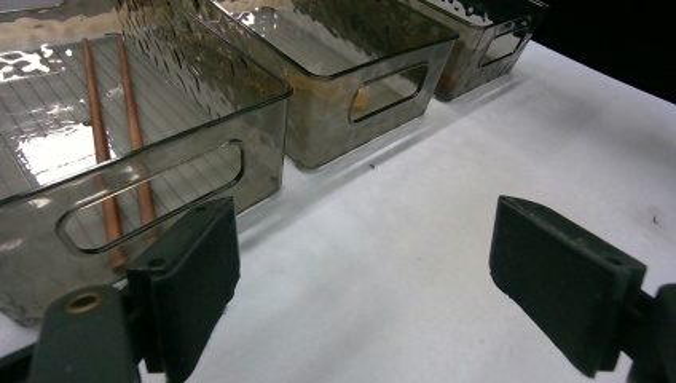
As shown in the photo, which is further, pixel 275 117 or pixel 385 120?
pixel 385 120

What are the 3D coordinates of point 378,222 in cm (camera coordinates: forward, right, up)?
(23.0, 2.7, -2.0)

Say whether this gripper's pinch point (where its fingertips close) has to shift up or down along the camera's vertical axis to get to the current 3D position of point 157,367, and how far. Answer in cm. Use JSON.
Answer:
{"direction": "down", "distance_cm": 2.7}

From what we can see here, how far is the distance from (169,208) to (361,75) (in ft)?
0.466

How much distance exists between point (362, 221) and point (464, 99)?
0.210 m

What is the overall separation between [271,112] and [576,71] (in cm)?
47.9

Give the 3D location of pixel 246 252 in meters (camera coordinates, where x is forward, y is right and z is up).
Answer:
(0.199, -0.053, -0.035)

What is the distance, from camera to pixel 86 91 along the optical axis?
270mm

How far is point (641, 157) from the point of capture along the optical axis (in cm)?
34.3

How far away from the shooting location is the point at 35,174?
0.208 m

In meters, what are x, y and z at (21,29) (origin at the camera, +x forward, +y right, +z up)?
(0.290, -0.266, 0.137)

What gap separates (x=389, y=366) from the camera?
169 mm

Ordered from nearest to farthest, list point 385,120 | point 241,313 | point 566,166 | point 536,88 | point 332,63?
point 241,313, point 385,120, point 566,166, point 332,63, point 536,88

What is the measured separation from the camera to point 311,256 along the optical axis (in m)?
0.205

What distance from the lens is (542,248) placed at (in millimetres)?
79

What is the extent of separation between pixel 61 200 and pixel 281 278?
106 millimetres

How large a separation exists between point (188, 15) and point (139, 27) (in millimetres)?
104

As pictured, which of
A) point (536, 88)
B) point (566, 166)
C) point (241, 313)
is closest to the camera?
point (241, 313)

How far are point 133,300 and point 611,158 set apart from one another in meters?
0.408

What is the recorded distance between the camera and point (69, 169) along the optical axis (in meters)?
0.214

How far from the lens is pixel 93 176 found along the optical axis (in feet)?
0.415

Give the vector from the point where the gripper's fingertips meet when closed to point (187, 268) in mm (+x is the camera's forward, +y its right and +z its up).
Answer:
(-45, -39, -8)

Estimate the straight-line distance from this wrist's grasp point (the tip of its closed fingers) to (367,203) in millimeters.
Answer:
127

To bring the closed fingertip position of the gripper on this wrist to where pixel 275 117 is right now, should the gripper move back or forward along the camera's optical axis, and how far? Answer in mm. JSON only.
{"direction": "forward", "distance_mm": 69}

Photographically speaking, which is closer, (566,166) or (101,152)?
(101,152)

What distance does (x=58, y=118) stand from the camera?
0.798 ft

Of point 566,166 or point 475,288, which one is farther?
point 566,166
